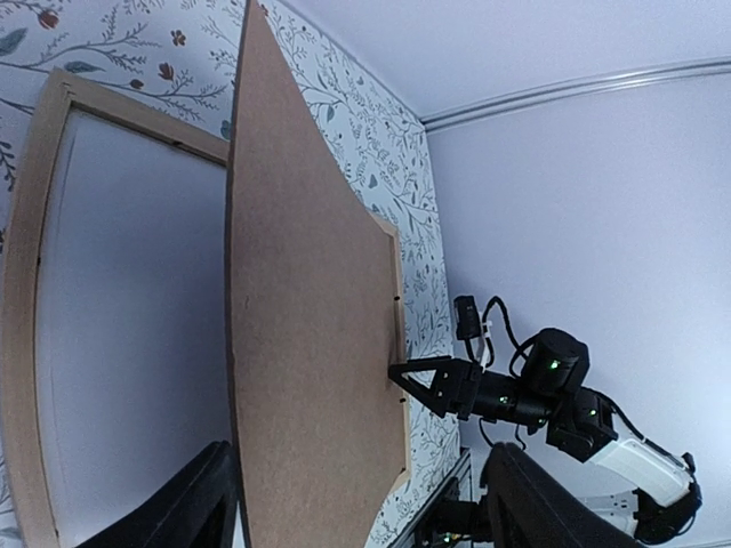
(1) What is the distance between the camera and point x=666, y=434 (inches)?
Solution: 22.2 inches
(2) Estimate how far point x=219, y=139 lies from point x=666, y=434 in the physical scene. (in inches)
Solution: 34.9 inches
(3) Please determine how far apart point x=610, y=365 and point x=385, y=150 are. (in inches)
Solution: 23.1 inches
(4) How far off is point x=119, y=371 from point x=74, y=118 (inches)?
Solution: 6.3 inches
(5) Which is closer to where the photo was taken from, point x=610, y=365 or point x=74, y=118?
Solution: Point x=74, y=118
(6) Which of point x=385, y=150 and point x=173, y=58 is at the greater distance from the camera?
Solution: Point x=385, y=150
